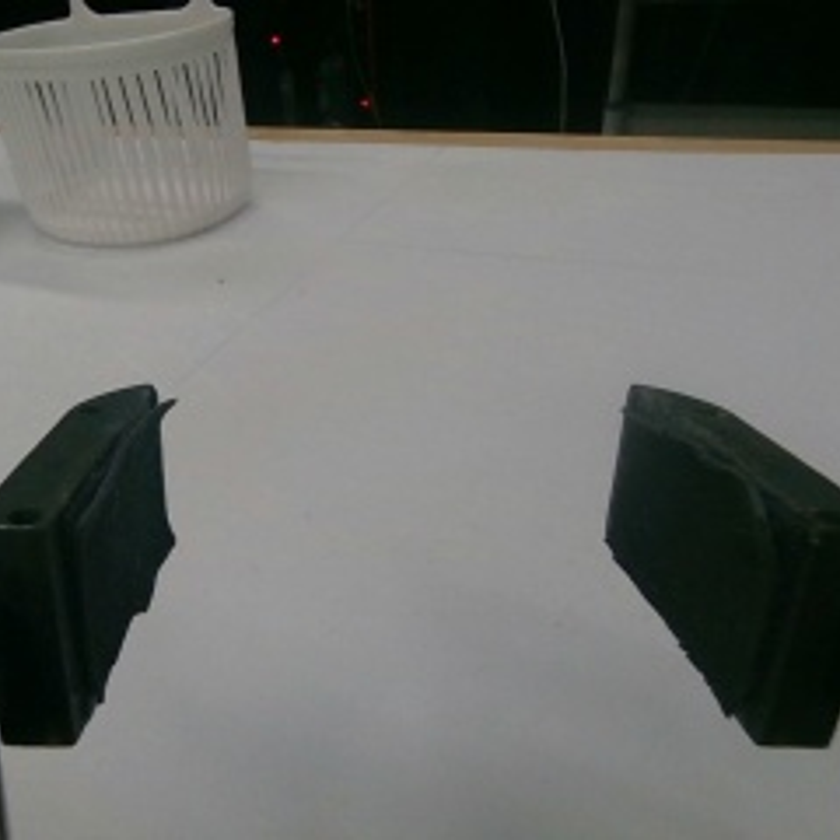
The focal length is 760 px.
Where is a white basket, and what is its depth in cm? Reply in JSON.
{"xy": [110, 85], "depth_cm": 33.2}
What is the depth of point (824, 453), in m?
0.206
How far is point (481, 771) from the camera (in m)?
0.145
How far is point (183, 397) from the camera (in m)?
0.264
